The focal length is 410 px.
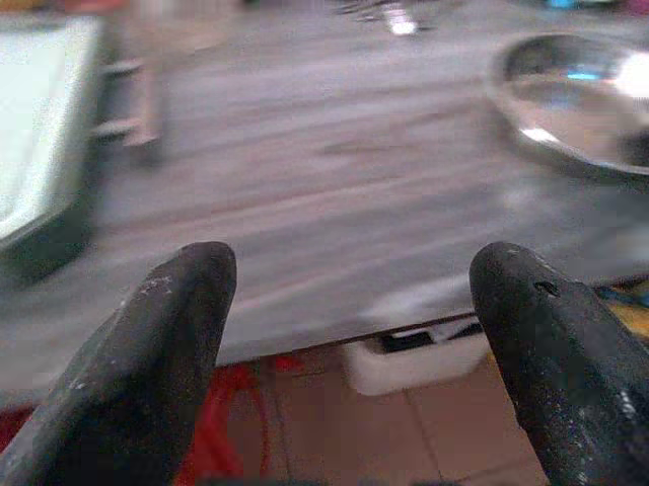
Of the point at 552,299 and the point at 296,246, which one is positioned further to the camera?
the point at 296,246

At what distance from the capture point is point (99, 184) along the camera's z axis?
20.4 cm

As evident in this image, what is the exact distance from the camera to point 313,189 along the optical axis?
0.694 ft

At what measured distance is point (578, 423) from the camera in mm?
61

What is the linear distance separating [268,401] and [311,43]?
27.70 inches

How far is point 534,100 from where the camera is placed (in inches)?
11.32

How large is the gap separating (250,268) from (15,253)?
3.39 inches

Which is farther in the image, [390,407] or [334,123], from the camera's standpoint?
[390,407]

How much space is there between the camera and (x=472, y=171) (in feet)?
0.750

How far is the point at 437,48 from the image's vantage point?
1.156 ft

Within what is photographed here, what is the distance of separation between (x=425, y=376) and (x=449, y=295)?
72.5cm

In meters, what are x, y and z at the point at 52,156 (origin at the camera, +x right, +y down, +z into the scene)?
(-0.127, -0.039, 0.188)

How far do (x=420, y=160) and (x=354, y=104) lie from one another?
71 mm

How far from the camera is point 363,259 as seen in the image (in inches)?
7.07

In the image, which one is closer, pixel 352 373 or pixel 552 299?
pixel 552 299

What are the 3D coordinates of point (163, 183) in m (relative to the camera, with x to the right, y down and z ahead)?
(-0.083, -0.030, 0.209)

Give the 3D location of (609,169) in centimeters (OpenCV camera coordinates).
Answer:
(15.6, -4.0, 22.5)

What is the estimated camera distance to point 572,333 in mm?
64

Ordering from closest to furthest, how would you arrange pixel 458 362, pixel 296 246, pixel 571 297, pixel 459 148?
1. pixel 571 297
2. pixel 296 246
3. pixel 459 148
4. pixel 458 362

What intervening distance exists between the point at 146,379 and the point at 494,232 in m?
0.175

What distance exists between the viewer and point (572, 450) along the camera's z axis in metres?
0.062

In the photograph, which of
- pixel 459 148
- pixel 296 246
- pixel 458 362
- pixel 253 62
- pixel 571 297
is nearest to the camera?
pixel 571 297

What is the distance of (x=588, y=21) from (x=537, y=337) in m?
0.496
